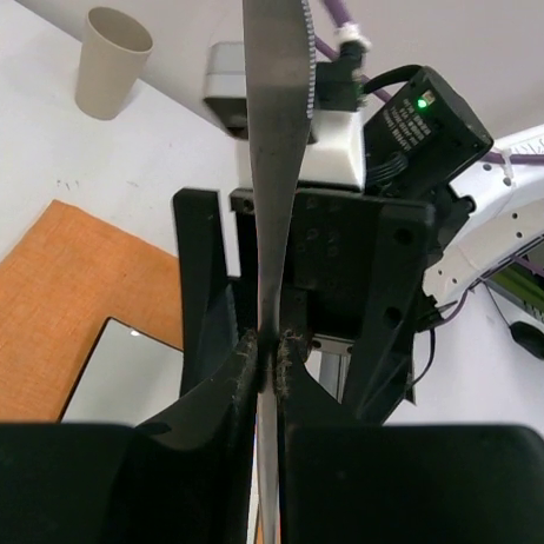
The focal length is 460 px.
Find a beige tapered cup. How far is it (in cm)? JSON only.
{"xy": [117, 46], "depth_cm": 56.9}
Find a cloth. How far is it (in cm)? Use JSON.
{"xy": [10, 353], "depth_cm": 42.4}
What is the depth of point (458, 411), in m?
0.756
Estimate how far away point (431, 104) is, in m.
0.237
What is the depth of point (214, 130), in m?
0.804
